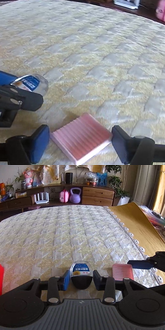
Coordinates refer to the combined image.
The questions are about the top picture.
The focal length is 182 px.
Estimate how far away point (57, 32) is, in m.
0.321
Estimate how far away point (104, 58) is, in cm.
26.7
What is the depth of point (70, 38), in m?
0.307
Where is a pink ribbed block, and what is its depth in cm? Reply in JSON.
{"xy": [82, 141], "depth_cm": 13.3}
